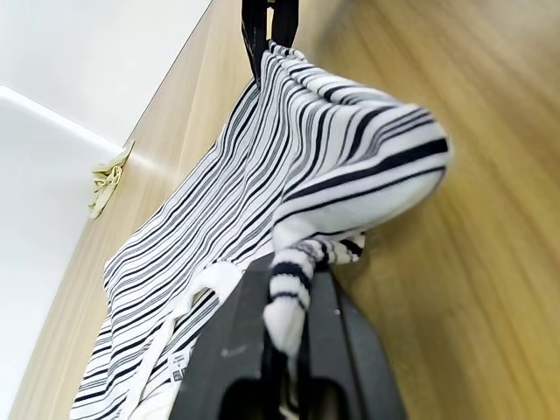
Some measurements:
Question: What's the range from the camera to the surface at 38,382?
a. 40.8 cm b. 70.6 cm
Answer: a.

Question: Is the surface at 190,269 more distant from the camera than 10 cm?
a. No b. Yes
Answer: b.

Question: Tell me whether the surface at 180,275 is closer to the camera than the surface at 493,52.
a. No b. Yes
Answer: a.

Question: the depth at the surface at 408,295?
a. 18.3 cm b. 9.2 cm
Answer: b.

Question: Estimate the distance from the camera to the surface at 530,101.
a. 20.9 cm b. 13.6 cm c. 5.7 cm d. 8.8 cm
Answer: d.

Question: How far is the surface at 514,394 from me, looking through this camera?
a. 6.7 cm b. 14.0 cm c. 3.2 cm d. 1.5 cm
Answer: a.

